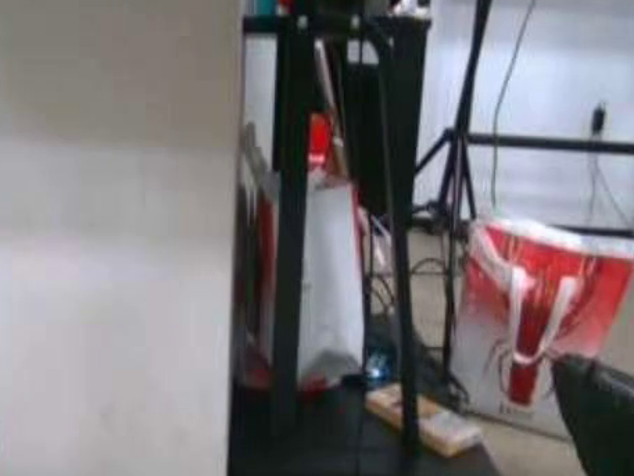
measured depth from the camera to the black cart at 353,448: 1.061 m
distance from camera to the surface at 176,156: 0.846 m
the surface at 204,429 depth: 0.910 m
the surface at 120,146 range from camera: 0.835 m
